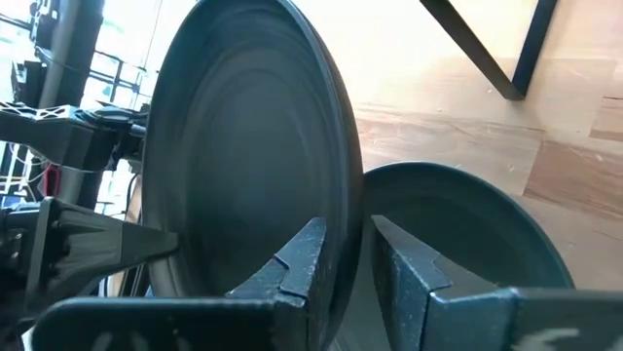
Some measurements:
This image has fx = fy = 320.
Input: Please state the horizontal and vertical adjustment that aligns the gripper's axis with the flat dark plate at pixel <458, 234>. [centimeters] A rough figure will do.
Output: right: 9 cm, down: 6 cm
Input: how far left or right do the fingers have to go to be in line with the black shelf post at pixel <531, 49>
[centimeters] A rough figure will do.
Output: right: 13 cm
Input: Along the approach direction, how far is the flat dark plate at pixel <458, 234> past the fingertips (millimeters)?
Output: around 96 mm
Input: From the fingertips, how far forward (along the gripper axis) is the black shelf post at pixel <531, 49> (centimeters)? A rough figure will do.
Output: around 13 cm
